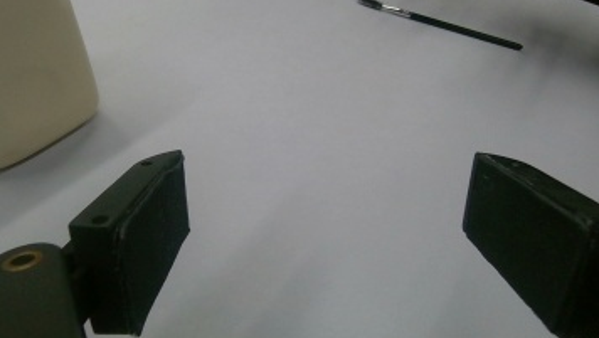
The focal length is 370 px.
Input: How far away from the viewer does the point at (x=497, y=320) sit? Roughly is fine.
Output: The camera is 7 inches from the point at (x=497, y=320).
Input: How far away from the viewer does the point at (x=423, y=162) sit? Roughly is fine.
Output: The camera is 10 inches from the point at (x=423, y=162).
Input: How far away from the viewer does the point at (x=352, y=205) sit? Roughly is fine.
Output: The camera is 9 inches from the point at (x=352, y=205).
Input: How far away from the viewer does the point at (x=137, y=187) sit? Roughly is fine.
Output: The camera is 3 inches from the point at (x=137, y=187).
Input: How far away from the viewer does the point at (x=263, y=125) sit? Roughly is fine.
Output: The camera is 10 inches from the point at (x=263, y=125).
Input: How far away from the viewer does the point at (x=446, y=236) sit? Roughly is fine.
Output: The camera is 9 inches from the point at (x=446, y=236).
